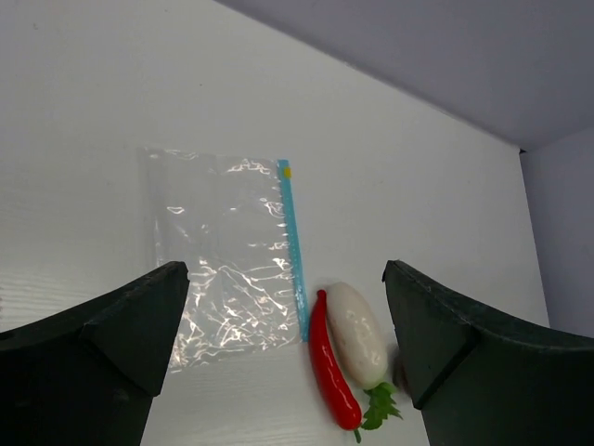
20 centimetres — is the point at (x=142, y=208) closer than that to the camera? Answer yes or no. no
